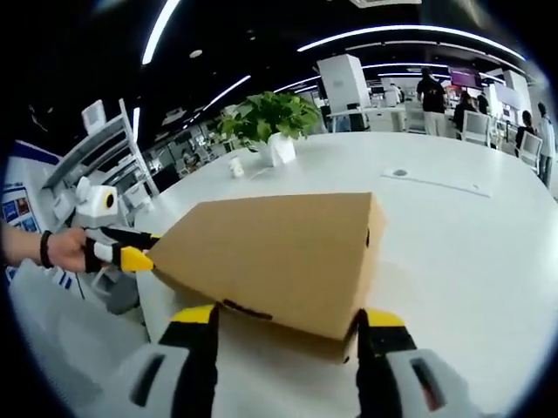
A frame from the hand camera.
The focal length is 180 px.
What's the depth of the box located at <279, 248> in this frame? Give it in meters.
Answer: 0.135 meters
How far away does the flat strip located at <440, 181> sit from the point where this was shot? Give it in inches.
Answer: 12.1 inches
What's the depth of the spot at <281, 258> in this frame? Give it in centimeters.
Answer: 12.6 centimeters
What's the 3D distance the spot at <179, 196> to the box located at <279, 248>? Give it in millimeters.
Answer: 947 millimeters
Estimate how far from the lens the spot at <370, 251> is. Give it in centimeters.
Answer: 11.9 centimeters
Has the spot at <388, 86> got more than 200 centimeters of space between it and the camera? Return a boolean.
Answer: true
